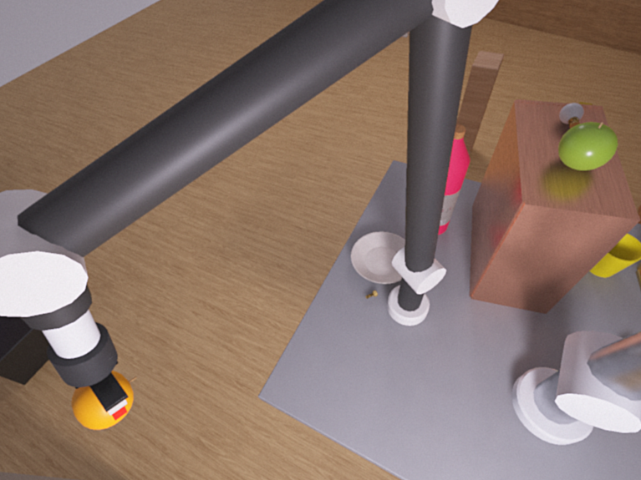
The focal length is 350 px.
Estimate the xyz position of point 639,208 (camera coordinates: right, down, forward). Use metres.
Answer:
(1.778, -0.176, 1.957)

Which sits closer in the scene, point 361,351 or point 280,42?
point 280,42

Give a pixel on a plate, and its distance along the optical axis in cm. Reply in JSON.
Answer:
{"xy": [377, 256], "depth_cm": 93.0}

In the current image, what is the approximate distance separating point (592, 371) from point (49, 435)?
1924 millimetres

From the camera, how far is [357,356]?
2.545ft

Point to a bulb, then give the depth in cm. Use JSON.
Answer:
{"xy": [572, 114], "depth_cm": 67.0}

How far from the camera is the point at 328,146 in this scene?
2513 millimetres

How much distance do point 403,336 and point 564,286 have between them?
1.126ft

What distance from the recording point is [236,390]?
1529 mm

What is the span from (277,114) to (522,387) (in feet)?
2.314

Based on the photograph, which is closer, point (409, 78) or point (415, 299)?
point (409, 78)

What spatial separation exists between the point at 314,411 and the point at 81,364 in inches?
19.08

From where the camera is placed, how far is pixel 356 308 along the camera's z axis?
2.780 ft

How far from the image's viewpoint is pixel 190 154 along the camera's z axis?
0.265m

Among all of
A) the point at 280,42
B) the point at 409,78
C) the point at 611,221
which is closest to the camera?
the point at 280,42

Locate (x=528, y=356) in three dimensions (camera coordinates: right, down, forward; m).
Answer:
(0.446, 0.251, 0.750)

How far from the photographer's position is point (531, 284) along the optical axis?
2.414ft

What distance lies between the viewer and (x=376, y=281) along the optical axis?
0.861 metres

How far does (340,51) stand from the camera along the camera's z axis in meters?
0.263
